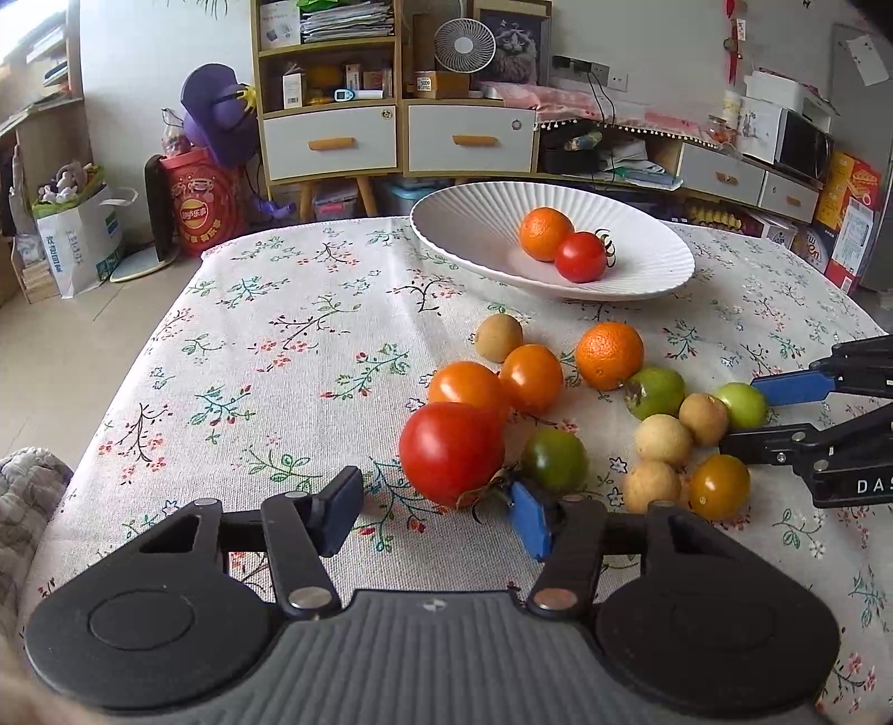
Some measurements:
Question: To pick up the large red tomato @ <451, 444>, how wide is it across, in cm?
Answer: 3.7 centimetres

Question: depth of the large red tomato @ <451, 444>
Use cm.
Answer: 13.6 centimetres

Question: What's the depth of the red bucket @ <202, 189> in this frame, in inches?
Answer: 38.6 inches

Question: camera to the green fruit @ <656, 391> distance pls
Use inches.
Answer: 6.9 inches

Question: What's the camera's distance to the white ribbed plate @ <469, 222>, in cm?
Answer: 30.8 centimetres

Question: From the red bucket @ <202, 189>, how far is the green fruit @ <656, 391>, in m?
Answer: 1.251 metres

